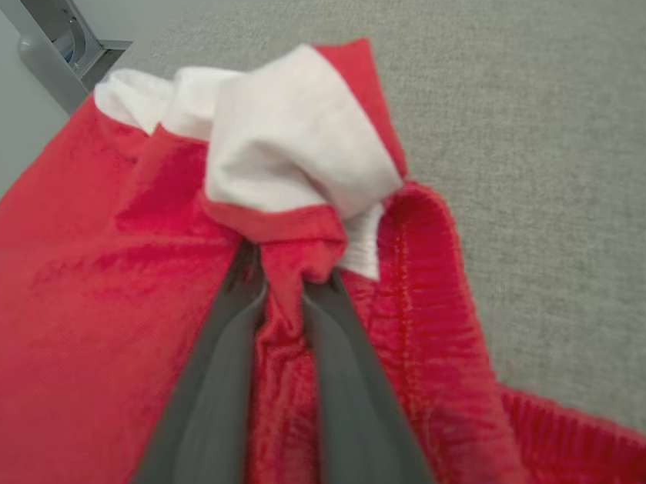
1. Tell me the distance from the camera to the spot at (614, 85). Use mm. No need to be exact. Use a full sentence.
The spot at (614, 85) lies at roughly 144 mm from the camera.
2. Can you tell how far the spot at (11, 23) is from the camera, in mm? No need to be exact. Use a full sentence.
Along the camera's viewing axis, the spot at (11, 23) is 370 mm out.
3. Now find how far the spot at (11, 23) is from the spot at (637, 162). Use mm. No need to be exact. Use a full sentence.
The spot at (11, 23) lies at a distance from the spot at (637, 162) of about 576 mm.
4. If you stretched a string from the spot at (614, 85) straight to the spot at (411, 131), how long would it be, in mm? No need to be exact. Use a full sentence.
The distance of the spot at (614, 85) from the spot at (411, 131) is about 75 mm.
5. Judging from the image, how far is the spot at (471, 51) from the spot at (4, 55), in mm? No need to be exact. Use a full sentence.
The segment joining the spot at (471, 51) and the spot at (4, 55) has a length of 510 mm.
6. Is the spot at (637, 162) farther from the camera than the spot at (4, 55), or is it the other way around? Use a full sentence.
Checking the spot at (637, 162) against the spot at (4, 55), the farther from the camera turns out to be the spot at (4, 55).
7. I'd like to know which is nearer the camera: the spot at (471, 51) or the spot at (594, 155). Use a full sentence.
Of the spot at (471, 51) and the spot at (594, 155), the lower depth value goes to the spot at (594, 155).
